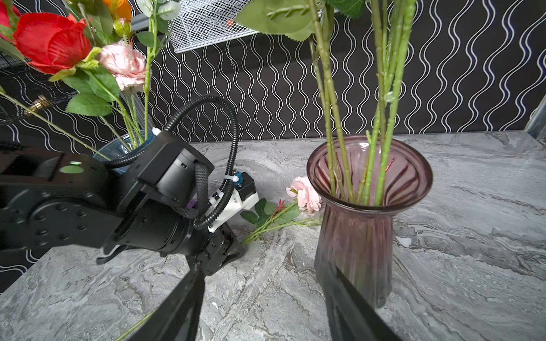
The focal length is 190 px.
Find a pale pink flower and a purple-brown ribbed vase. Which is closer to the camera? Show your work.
Pale pink flower: at (305, 196), depth ≈ 38.2 cm
Purple-brown ribbed vase: at (366, 230), depth ≈ 17.4 cm
Depths: 17.4 < 38.2
Answer: purple-brown ribbed vase
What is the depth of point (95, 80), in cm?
28.3
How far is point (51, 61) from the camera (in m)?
0.247
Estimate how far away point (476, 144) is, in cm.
43.8
